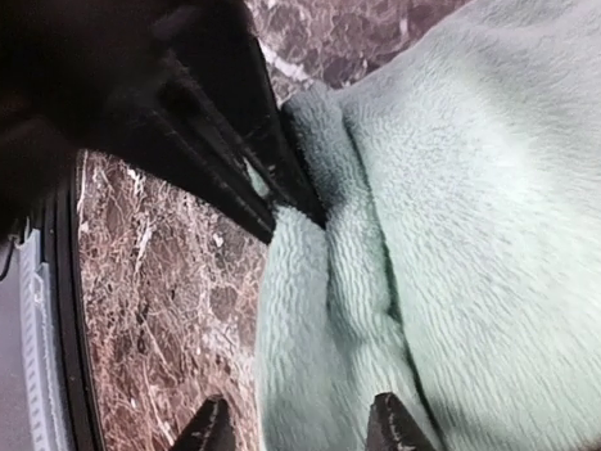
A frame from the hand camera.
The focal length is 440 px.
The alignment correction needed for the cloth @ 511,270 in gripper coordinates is 5 cm to the right and 3 cm up.
